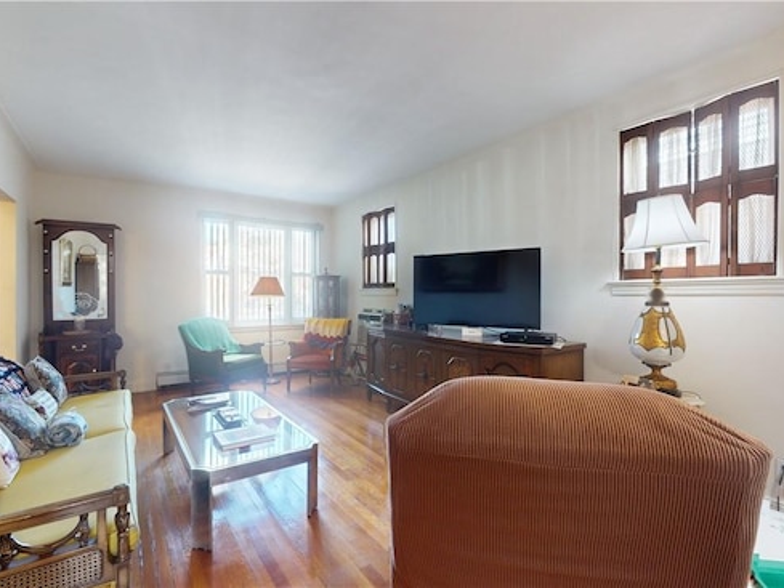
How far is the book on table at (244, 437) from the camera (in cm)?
215.4
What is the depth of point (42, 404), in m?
2.227
